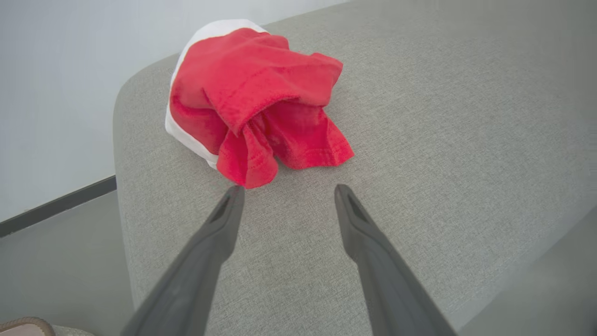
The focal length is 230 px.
> Along the viewing direction, how far away is the garment at <261, 98>? (Unit: cm)
11.2
> How far away from the viewer does the seat at <443, 139> sit? (Unit: cm)
21.2
> What depth would a depth sensor at the camera report for the point at <95, 125>? (Unit: cm)
49.0
